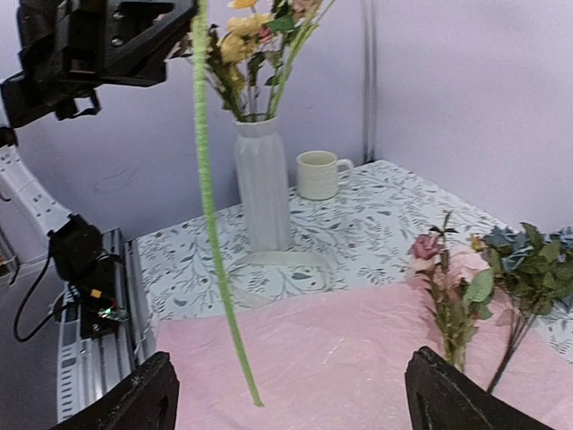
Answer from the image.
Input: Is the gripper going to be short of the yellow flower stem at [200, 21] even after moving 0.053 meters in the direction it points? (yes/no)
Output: yes
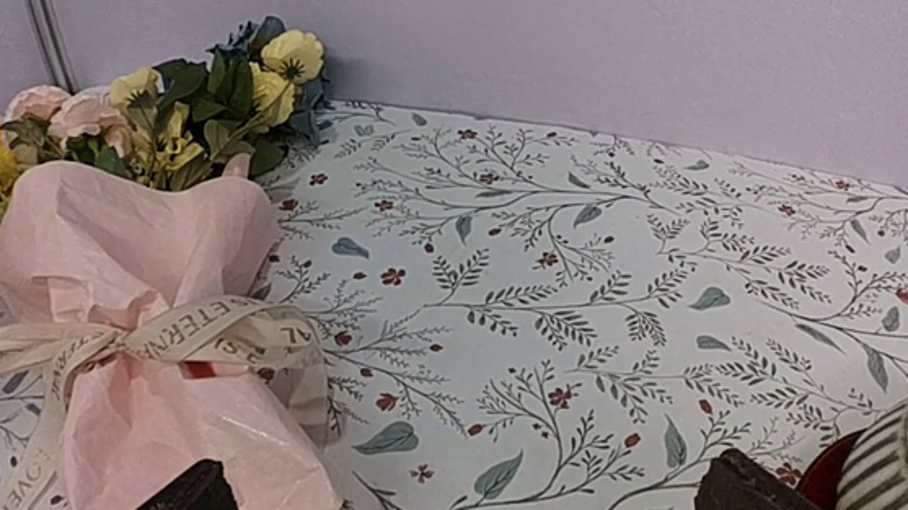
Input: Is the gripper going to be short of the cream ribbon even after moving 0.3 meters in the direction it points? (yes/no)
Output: no
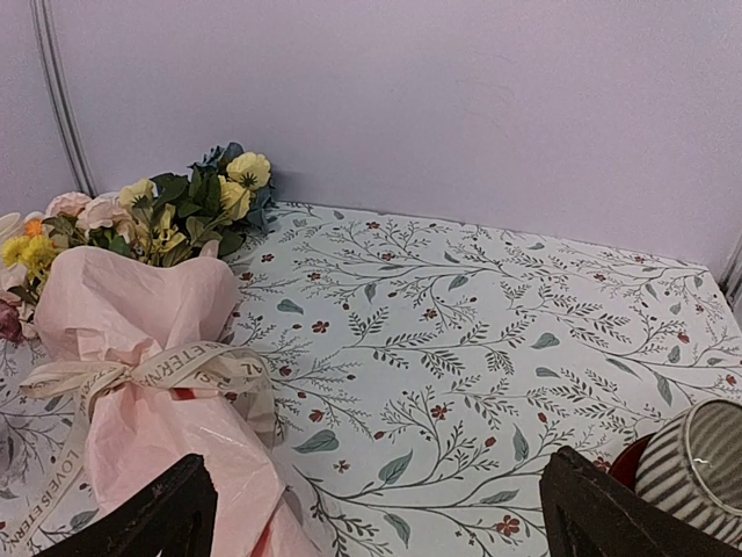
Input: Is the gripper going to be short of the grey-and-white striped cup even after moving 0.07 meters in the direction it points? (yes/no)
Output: no
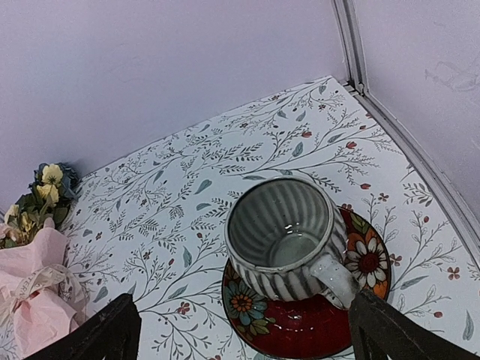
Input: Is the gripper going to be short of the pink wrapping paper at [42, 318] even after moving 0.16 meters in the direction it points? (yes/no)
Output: no
